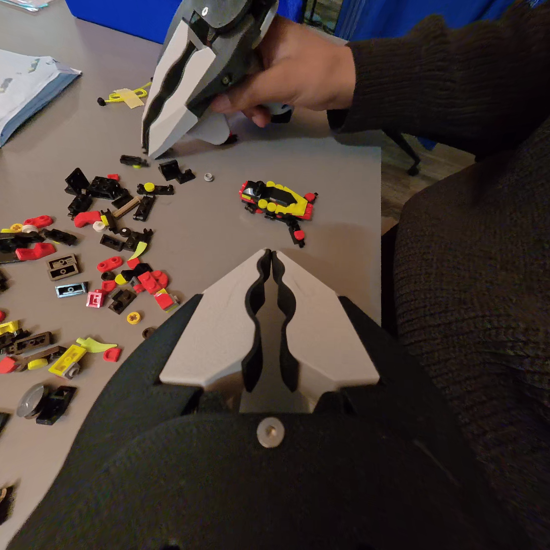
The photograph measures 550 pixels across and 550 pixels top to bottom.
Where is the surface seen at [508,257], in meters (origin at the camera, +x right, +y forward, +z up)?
(0.150, 0.149, 0.011)

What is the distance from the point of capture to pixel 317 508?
0.132ft

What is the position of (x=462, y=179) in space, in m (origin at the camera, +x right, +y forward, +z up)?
(0.185, 0.228, 0.095)

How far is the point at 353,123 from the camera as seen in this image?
246 mm

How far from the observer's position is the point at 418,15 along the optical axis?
802 mm

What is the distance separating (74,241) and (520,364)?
0.287 metres

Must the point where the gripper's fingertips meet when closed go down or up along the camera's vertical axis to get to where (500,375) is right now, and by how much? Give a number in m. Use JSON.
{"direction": "down", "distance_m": 0.067}

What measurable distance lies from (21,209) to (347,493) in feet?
0.849

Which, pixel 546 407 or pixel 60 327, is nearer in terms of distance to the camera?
pixel 546 407

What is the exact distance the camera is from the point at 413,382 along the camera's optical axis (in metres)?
0.064

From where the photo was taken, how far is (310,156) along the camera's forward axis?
0.875 feet

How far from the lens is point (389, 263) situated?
8.81 inches

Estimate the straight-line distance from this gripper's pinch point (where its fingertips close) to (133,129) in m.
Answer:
0.211

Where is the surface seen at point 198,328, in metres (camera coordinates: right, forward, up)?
(-0.027, 0.080, -0.018)

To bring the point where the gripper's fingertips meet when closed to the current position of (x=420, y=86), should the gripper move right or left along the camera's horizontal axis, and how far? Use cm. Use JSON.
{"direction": "right", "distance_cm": 13.8}

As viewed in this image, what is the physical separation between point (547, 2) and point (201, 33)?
0.977 ft

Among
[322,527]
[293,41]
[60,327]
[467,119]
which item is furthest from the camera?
[467,119]

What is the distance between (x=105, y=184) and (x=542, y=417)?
31.1cm

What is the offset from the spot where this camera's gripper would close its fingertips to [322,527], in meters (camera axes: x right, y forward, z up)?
(0.008, -0.114, -0.056)

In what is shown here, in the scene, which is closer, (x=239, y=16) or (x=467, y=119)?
(x=239, y=16)

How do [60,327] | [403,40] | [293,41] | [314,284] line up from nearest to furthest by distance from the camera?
[314,284] < [60,327] < [293,41] < [403,40]

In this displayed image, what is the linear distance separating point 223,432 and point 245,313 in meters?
0.042

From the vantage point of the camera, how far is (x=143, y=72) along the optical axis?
0.277 m

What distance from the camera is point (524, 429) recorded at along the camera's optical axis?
0.112 m

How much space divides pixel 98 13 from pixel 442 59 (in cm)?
40.9

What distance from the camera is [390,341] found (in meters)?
0.076

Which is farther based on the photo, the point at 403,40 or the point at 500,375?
the point at 403,40
